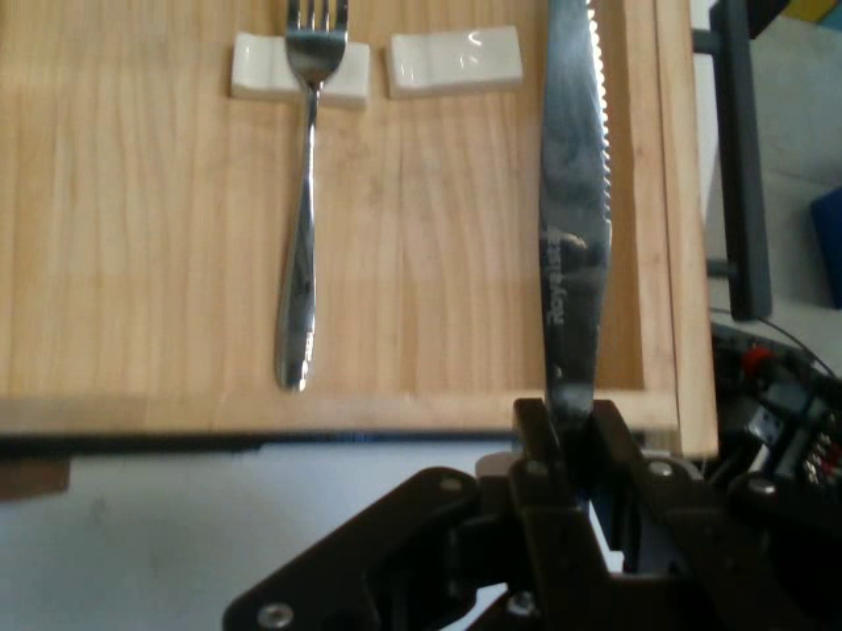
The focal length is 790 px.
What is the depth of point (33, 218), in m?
0.431
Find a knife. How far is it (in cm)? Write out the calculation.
Position in the image: (574, 224)
Opposite edges: (540, 223), (609, 223)
Size in pixels = 609 - 540 = 69 px
Physical size ≈ 1.4 cm
Distance from the camera = focal length * physical size / size in pixels = 790 * 1.4 / 69 = 16.0 cm
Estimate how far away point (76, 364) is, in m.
0.420
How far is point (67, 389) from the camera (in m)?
0.417
